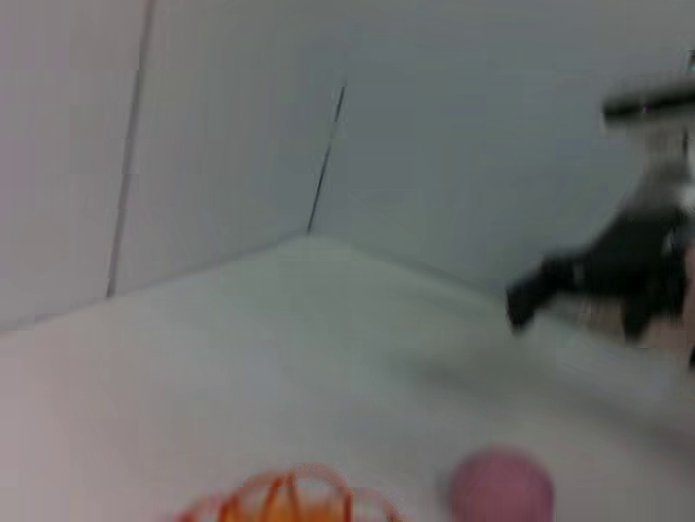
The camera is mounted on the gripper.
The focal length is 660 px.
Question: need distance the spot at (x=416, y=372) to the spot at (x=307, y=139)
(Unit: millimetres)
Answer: 348 mm.

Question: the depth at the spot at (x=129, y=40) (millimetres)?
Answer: 490 mm.

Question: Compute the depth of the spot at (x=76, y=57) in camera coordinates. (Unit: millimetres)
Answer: 453 mm.

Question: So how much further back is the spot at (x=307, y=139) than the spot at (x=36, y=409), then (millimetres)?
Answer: 391 mm.

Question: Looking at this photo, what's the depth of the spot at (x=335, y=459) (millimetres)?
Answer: 432 mm.

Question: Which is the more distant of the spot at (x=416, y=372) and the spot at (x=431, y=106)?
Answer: The spot at (x=431, y=106).

